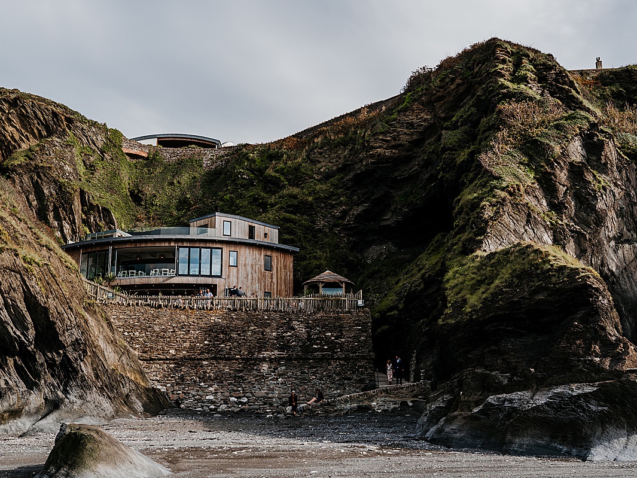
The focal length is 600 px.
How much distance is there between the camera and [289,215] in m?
46.8

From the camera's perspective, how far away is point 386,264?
39.8m

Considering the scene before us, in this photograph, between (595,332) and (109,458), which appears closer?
(109,458)

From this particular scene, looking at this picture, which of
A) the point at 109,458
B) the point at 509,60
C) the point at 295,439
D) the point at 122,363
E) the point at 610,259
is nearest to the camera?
the point at 109,458

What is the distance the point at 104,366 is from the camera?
2278 centimetres

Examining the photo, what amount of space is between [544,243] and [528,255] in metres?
7.79

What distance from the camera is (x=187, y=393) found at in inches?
1041

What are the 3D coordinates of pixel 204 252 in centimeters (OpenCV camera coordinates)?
(-693, 84, 3678)

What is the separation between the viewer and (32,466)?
12422mm

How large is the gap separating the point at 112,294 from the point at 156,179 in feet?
97.7

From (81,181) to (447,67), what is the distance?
3088cm

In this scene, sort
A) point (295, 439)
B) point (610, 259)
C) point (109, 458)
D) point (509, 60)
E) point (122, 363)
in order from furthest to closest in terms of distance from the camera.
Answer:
point (509, 60), point (610, 259), point (122, 363), point (295, 439), point (109, 458)

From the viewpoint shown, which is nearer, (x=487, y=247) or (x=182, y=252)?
(x=487, y=247)

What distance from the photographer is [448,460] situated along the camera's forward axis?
14.1 m

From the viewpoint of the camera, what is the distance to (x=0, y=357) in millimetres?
18920

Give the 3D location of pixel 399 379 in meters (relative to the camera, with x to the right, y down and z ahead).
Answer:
(3.60, 6.26, 26.70)

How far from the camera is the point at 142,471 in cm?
1173

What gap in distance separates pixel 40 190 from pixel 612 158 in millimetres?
38556

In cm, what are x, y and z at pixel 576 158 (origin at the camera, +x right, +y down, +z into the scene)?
(1485, -465, 3450)

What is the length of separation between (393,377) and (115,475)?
17.5 m

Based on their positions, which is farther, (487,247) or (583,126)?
(583,126)

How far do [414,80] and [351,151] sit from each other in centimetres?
898

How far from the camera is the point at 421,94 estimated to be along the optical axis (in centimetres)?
4785
